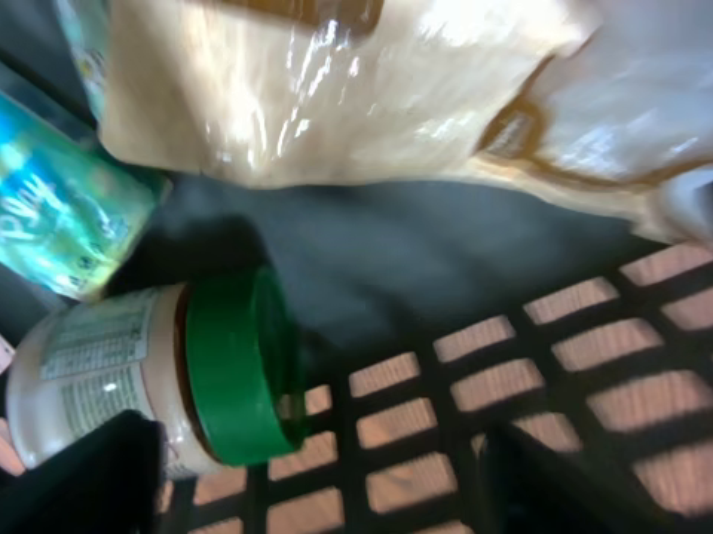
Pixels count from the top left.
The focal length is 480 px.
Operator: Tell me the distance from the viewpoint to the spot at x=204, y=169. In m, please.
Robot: 0.131 m
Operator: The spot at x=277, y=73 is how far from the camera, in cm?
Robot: 11.4 cm
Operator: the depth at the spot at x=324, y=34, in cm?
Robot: 10.8 cm
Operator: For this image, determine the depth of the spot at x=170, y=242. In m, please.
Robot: 0.180 m
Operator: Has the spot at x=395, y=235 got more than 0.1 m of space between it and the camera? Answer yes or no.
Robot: yes
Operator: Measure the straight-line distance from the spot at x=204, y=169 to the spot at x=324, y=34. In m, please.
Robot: 0.049 m
